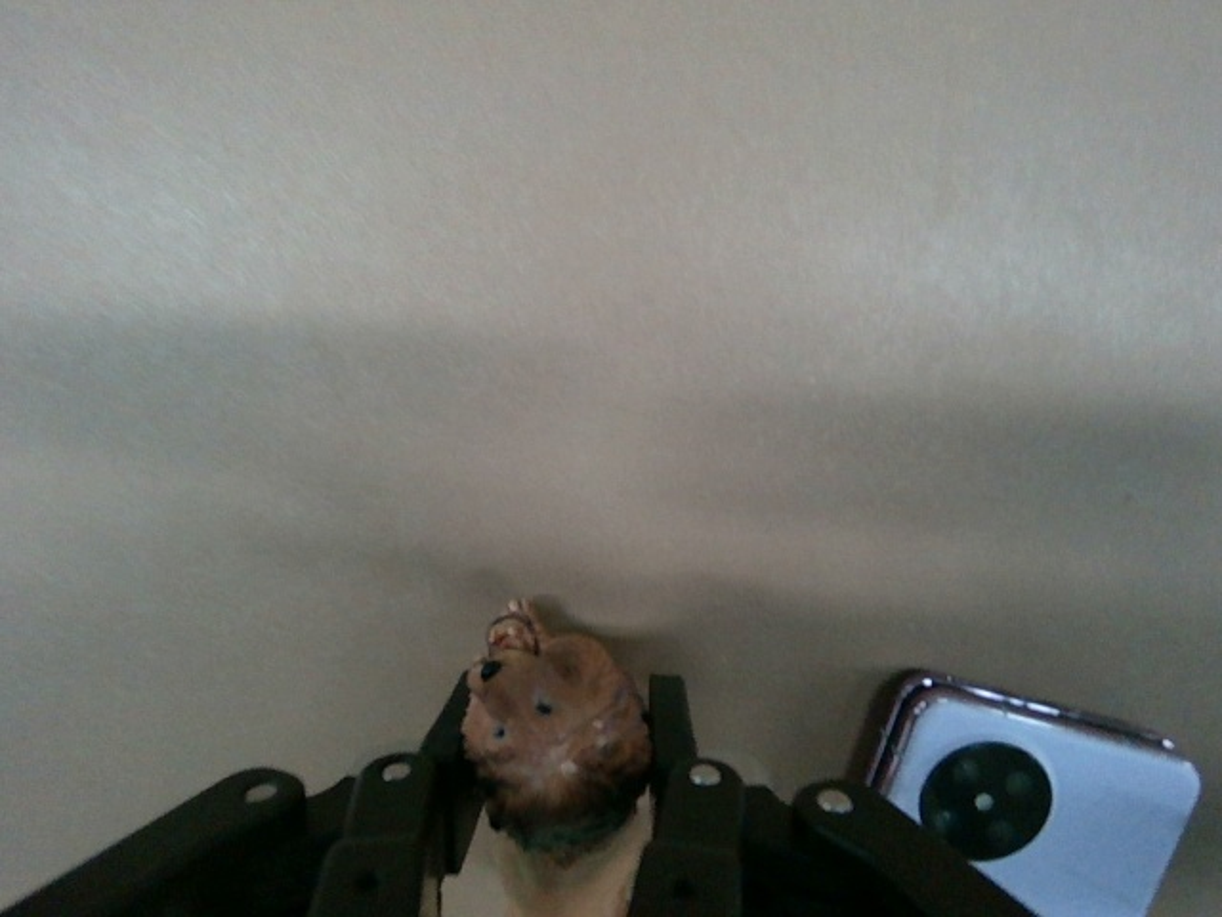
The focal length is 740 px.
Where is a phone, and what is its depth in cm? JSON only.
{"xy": [1066, 803], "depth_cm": 17.8}
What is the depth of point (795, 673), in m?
0.187
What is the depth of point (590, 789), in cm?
11.8
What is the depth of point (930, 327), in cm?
17.2
